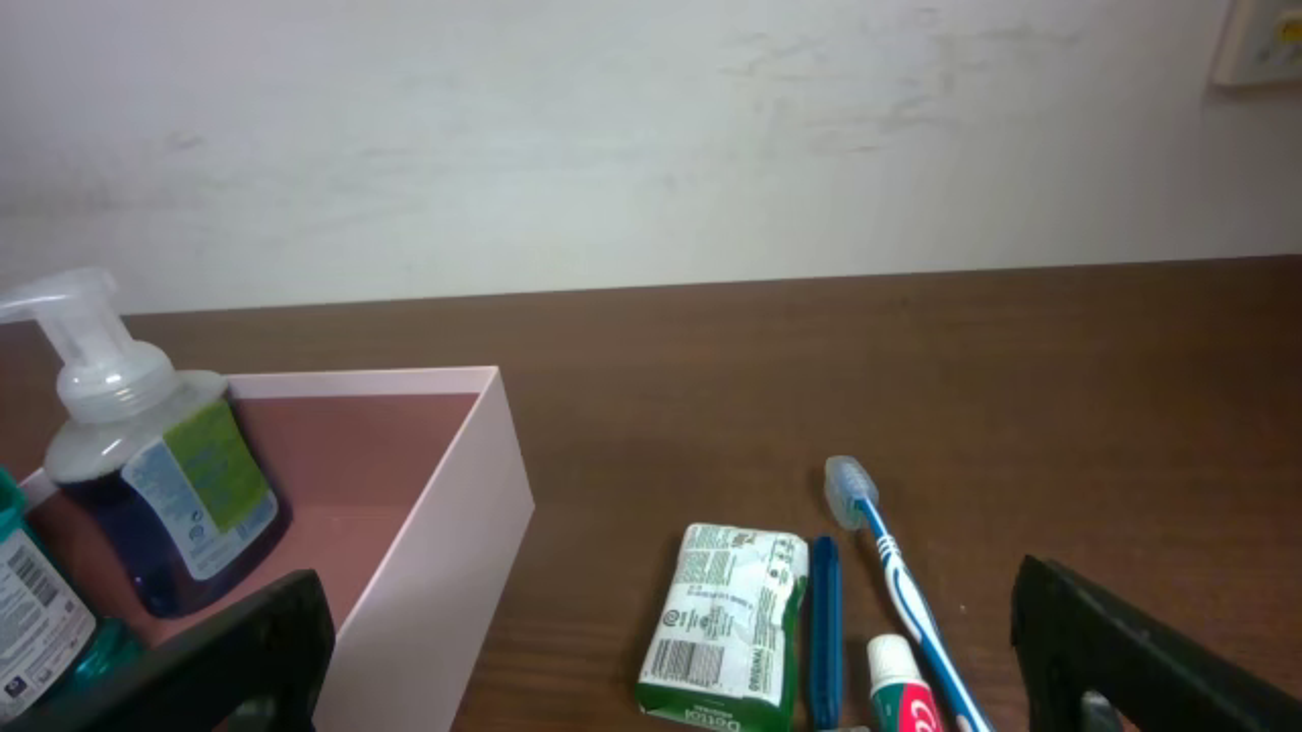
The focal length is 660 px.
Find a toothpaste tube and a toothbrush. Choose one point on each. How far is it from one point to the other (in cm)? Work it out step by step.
Toothpaste tube: pixel (902, 692), depth ≈ 22.9 cm
Toothbrush: pixel (851, 491), depth ≈ 32.4 cm
Offset across the image ≈ 5.4 cm
Depth offset = 32.4 - 22.9 = 9.5 cm
Total distance = √(offset across the image² + depth offset²) = √(5.4² + 9.5²) = 10.9 cm
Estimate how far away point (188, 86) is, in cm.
58.9
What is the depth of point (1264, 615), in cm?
26.6
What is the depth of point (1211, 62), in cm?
48.8
